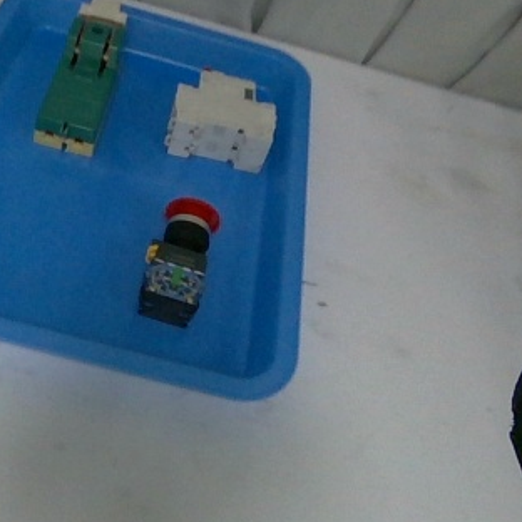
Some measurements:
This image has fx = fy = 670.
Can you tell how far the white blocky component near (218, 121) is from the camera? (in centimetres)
47.5
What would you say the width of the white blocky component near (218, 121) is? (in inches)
2.9
